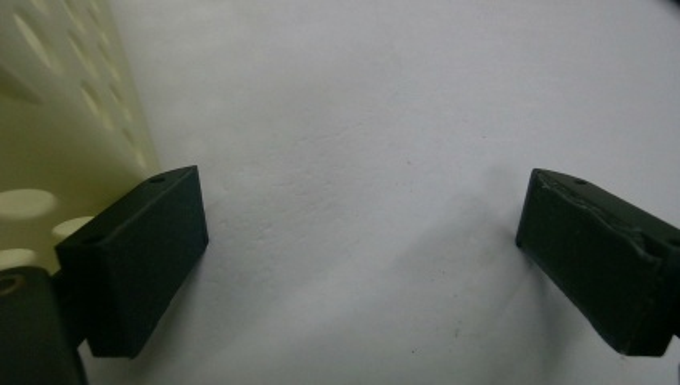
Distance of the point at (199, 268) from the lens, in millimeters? That's 93 millimeters.
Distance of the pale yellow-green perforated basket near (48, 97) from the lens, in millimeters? That's 49 millimeters.
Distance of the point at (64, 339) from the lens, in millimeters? That's 45 millimeters.
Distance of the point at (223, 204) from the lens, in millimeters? That's 101 millimeters.
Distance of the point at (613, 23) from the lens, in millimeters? That's 139 millimeters.
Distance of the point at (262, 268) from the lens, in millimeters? That's 93 millimeters.
